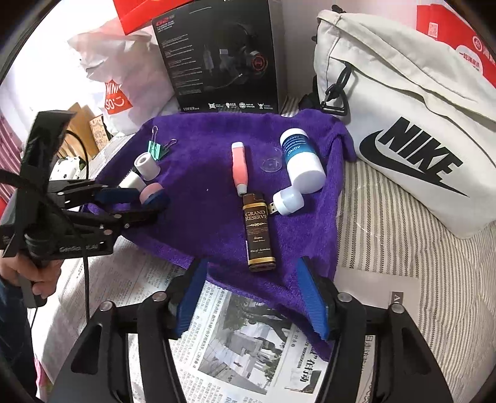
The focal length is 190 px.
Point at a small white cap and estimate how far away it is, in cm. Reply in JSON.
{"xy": [288, 201], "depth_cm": 16.7}
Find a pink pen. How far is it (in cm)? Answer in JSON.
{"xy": [240, 169], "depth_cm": 21.2}
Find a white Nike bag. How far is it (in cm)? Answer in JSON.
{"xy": [403, 123], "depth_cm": 12.8}
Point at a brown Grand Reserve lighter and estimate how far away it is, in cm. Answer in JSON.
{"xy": [257, 232], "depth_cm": 16.7}
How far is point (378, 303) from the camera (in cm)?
12.0
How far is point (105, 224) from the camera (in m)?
0.128
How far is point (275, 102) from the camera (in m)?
0.284
